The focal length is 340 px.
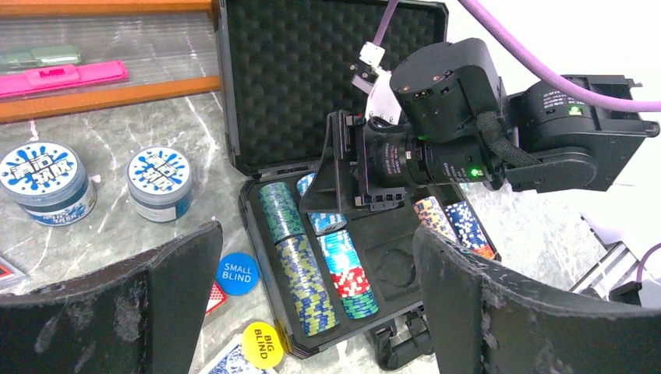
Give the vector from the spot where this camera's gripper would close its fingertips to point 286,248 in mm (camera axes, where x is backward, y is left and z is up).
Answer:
(-222, 41, -48)

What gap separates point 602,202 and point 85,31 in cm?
98.7

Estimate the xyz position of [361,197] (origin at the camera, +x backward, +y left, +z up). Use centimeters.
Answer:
(-32.7, -3.1, -0.8)

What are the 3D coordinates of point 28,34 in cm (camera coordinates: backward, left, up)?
(-44.1, 39.8, 20.4)

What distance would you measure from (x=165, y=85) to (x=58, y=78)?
12.0cm

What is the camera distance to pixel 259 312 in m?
0.391

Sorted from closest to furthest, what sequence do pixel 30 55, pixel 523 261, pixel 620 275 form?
pixel 30 55, pixel 523 261, pixel 620 275

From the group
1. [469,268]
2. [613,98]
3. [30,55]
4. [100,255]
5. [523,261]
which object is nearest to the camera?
[469,268]

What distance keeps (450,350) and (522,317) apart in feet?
0.146

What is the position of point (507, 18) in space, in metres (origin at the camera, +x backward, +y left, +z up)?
(-0.748, -0.399, 0.384)

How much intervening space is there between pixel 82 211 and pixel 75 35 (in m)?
0.283

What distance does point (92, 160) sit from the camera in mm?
404

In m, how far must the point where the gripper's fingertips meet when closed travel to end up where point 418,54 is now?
0.173

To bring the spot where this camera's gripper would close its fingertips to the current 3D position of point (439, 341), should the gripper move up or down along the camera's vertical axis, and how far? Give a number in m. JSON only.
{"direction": "down", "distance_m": 0.033}

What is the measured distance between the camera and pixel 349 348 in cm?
40.6

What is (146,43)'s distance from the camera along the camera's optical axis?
51.3 centimetres

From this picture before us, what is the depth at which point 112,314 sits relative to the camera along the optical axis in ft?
0.246

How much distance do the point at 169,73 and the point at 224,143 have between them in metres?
0.142

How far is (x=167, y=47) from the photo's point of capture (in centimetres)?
52.3

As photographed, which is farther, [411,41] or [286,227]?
[411,41]

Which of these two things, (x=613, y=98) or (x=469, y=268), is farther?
(x=613, y=98)

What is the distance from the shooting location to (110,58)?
1.564 ft

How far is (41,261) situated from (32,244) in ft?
0.072

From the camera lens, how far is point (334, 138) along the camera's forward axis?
33.4 cm

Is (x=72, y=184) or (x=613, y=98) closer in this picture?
(x=613, y=98)

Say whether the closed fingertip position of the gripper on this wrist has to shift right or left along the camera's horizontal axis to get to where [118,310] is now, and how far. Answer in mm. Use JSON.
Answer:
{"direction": "left", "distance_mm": 43}

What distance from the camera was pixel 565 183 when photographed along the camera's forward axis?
23.7 centimetres
